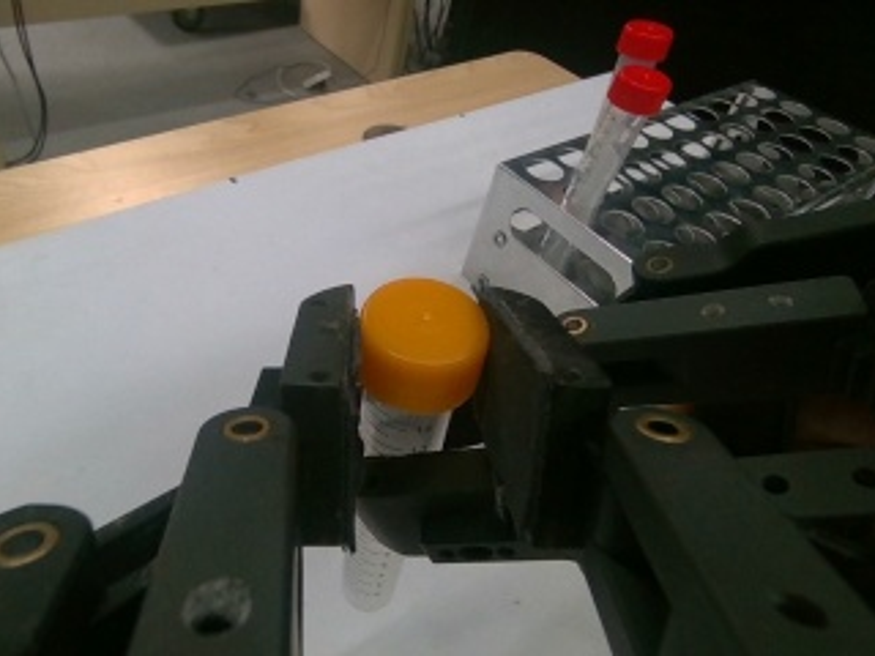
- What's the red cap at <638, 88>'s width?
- 2.1 cm.
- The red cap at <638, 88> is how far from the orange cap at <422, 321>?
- 18.3 cm.
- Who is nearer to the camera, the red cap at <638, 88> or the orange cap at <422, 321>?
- The orange cap.
